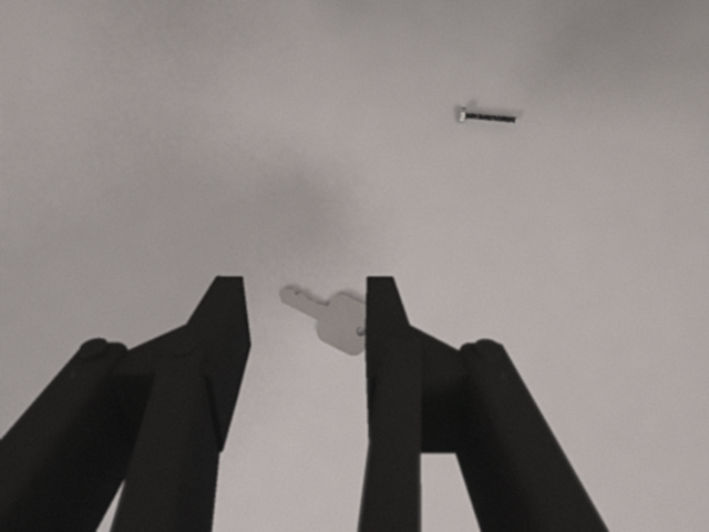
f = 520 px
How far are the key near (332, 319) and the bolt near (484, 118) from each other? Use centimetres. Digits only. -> 11.3
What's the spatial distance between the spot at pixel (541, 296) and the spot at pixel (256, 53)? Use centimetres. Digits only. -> 17.8
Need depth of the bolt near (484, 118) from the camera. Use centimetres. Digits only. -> 23.5
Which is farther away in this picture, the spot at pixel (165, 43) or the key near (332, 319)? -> spot at pixel (165, 43)
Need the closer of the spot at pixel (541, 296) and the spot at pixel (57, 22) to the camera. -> spot at pixel (541, 296)
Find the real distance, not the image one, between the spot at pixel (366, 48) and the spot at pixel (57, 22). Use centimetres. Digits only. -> 16.5
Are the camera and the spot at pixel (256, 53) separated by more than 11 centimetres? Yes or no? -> Yes.
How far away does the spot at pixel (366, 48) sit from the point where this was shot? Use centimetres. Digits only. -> 25.4
